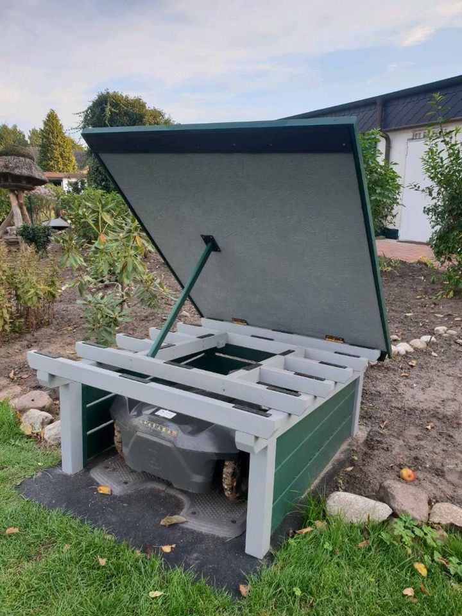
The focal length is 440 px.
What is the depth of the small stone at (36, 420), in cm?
286.3
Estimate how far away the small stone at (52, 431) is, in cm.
268.9
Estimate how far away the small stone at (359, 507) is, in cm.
202.3
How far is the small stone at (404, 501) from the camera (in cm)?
208.4
